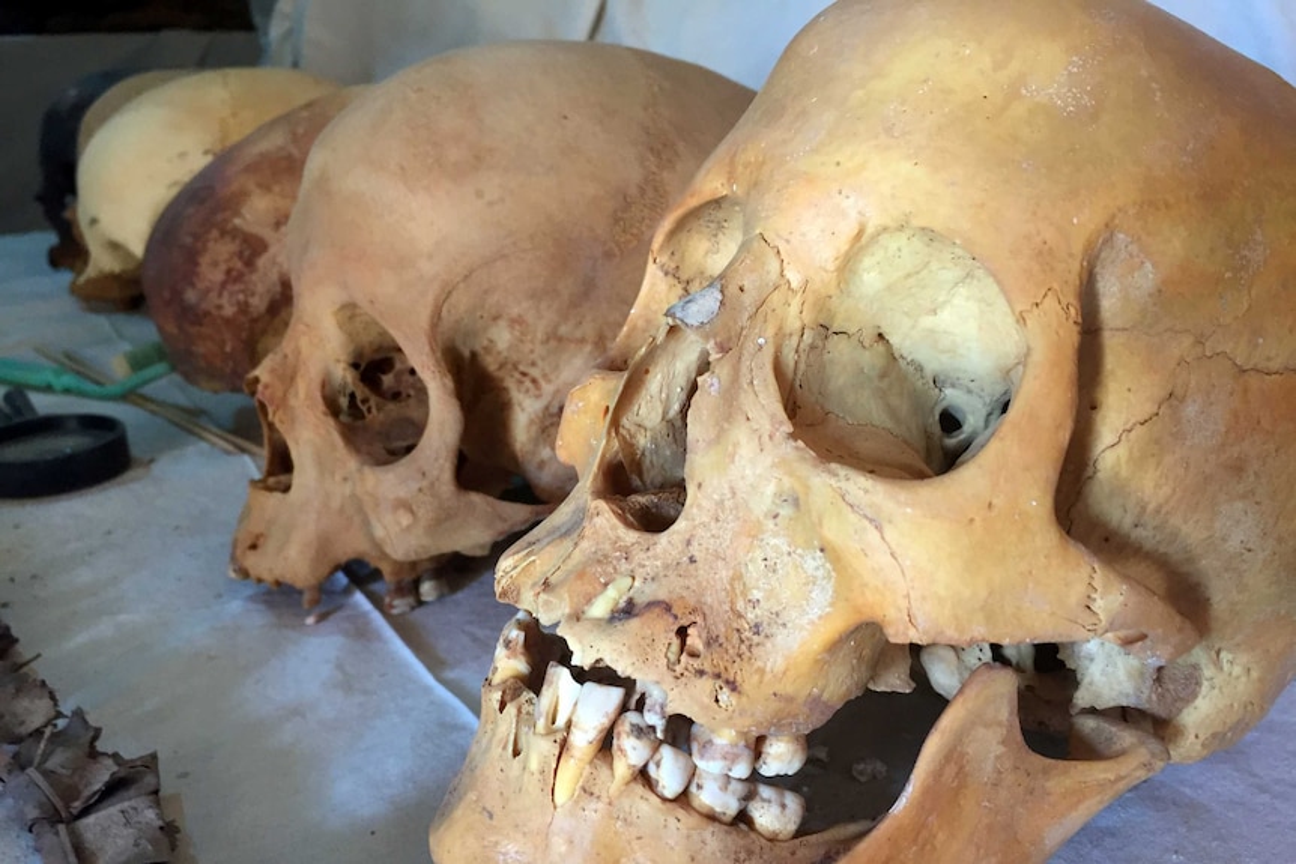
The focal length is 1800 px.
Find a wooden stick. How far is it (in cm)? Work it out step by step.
Position in the image: (160, 409)
Edge pixels: (36, 349), (262, 460)
Apparent span = √((262 - 36)² + (460 - 349)²) = 252 px
Actual span ≈ 8.3 cm
Depth = focal length · actual span / apparent span = 1800 · 8.3 / 252 = 59.3 cm
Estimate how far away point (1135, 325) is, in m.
0.311
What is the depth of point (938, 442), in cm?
34.2
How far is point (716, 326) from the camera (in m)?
0.314
